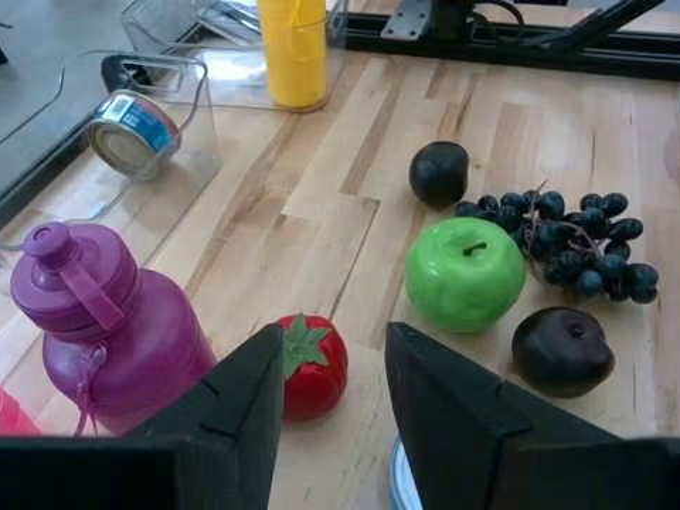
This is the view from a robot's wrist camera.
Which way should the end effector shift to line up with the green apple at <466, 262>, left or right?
Right
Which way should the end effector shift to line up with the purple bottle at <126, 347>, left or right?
Left
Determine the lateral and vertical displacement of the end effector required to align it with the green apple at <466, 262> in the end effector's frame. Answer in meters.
Right by 0.101 meters, down by 0.049 meters
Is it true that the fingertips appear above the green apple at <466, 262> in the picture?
No
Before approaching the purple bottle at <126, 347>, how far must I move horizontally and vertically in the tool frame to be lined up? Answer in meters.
Left by 0.083 meters, down by 0.048 meters
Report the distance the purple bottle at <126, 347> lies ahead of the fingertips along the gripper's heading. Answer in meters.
Approximately 0.076 meters
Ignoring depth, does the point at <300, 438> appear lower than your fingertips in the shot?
Yes
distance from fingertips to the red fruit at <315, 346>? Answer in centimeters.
Approximately 17.5 centimeters
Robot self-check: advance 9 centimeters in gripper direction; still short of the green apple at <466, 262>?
Yes
